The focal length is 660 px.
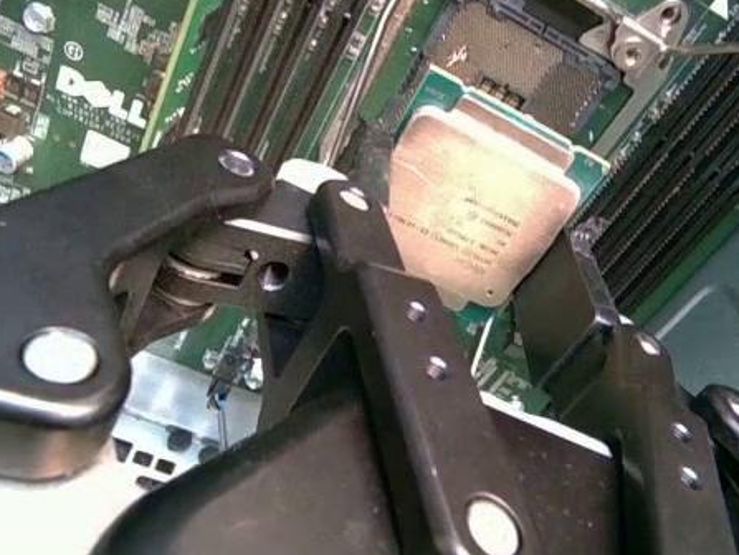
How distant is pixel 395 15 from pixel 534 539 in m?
0.143

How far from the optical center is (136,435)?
0.970 feet

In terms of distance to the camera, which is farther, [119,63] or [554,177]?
[119,63]

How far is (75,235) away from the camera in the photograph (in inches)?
2.94

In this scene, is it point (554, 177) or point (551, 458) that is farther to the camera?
point (554, 177)

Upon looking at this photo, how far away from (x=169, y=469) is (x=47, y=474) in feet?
0.820

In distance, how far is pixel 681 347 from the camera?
20.7 centimetres

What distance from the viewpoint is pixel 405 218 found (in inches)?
5.66

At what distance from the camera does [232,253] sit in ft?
0.333

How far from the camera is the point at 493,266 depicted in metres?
0.150

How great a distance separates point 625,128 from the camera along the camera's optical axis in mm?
182

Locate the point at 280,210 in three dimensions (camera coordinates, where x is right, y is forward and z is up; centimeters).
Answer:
(-1.4, 10.6, 1.1)

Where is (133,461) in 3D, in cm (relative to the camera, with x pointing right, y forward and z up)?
(-10.1, 29.1, -7.9)

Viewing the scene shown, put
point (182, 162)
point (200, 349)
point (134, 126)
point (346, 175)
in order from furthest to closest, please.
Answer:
point (200, 349) → point (134, 126) → point (346, 175) → point (182, 162)

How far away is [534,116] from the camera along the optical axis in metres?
0.181

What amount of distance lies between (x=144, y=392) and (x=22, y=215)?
22.9cm

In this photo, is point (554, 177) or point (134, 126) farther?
point (134, 126)

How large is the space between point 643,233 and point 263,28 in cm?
13.0

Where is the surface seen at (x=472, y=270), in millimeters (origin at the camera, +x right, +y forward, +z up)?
(24, 151, 2)

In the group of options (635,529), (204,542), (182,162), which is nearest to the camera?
(204,542)

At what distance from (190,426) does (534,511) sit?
248mm

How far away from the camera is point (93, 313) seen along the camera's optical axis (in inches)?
2.63

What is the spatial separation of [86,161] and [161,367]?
0.340 ft
